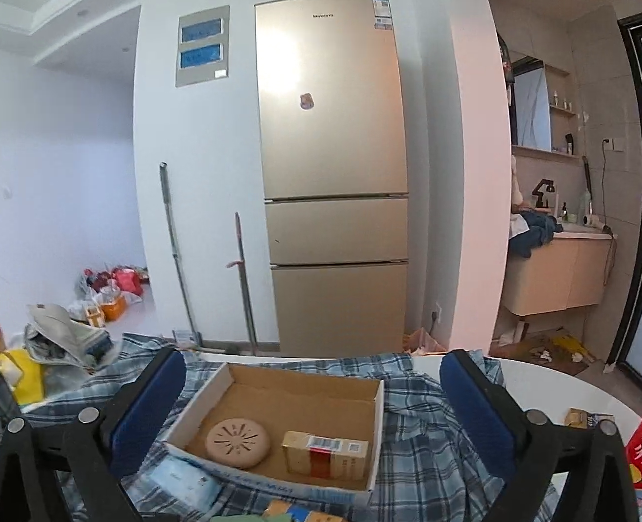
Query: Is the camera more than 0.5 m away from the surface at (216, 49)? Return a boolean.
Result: true
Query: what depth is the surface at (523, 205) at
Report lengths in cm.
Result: about 118.8 cm
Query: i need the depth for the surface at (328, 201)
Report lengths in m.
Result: about 1.072 m
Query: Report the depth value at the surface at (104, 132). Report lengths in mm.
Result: about 2438 mm
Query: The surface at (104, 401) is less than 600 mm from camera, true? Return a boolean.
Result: true
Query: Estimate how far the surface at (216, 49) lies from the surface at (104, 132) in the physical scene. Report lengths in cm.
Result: about 204.8 cm
